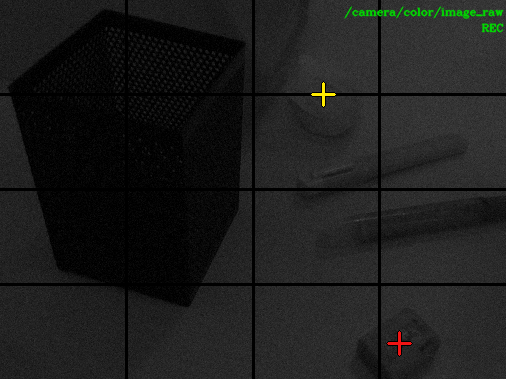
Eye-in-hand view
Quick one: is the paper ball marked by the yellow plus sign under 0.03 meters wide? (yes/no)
No.
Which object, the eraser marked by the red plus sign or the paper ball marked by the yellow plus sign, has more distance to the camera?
The paper ball, I'd say.
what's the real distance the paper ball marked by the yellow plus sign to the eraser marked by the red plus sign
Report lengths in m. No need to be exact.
About 0.17 meters apart.
